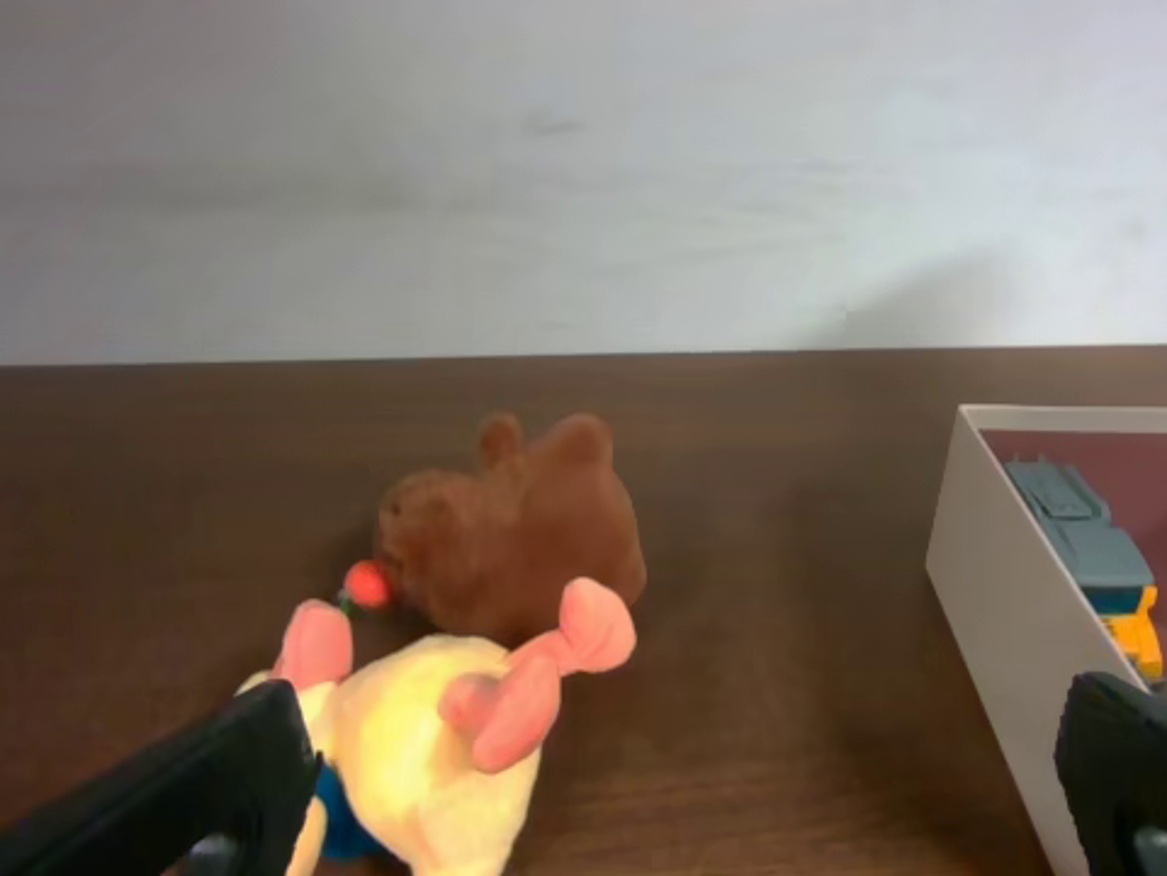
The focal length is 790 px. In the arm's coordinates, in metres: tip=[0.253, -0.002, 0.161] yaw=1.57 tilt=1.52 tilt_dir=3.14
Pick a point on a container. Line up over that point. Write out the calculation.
Container: pixel (1007, 611)
Spot straight below the gripper: below the image
Gap right in the image ≈ 0.122 m
Gap up in the image ≈ 0.163 m
Image right, in the arm's axes = (cos(yaw), sin(yaw)) = (cos(1.57), sin(1.57)) = (0.001, 1.000)
Image up, in the arm's axes = (-sin(yaw), cos(yaw)) = (-1.000, 0.001)
Move = gap right · image right + gap up · image up = 0.122 · (0.001, 1.000) + 0.163 · (-1.000, 0.001) = (-0.163, 0.122) m
New position = tip + move = (0.253, -0.002) + (-0.163, 0.122) = (0.090, 0.120) m
Distance to move = √((-0.163)² + 0.122²) = 0.204 m
Already lined up (within 0.02 m)? 0.204 ≥ 0.02, so no
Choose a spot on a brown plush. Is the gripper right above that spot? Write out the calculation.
Brown plush: pixel (509, 521)
Spot straight below the gripper: below the image
Gap right in the image ≈ -0.073 m
Gap up in the image ≈ 0.200 m
Image right, in the arm's axes = (cos(yaw), sin(yaw)) = (cos(1.57), sin(1.57)) = (0.001, 1.000)
Image up, in the arm's axes = (-sin(yaw), cos(yaw)) = (-1.000, 0.001)
Move = gap right · image right + gap up · image up = -0.073 · (0.001, 1.000) + 0.200 · (-1.000, 0.001) = (-0.200, -0.073) m
New position = tip + move = (0.253, -0.002) + (-0.200, -0.073) = (0.053, -0.075) m
Distance to move = √((-0.200)² + (-0.073)²) = 0.213 m
Lined up (within 0.02 m)? 0.213 ≥ 0.02, so no
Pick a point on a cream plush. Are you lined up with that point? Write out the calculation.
Cream plush: pixel (436, 733)
Spot straight below the gripper: below the image
Gap right in the image ≈ -0.073 m
Gap up in the image ≈ 0.095 m
Image right, in the arm's axes = (cos(yaw), sin(yaw)) = (cos(1.57), sin(1.57)) = (0.001, 1.000)
Image up, in the arm's axes = (-sin(yaw), cos(yaw)) = (-1.000, 0.001)
Move = gap right · image right + gap up · image up = -0.073 · (0.001, 1.000) + 0.095 · (-1.000, 0.001) = (-0.095, -0.073) m
New position = tip + move = (0.253, -0.002) + (-0.095, -0.073) = (0.158, -0.075) m
Distance to move = √((-0.095)² + (-0.073)²) = 0.120 m
Lined up (within 0.02 m)? 0.120 ≥ 0.02, so no
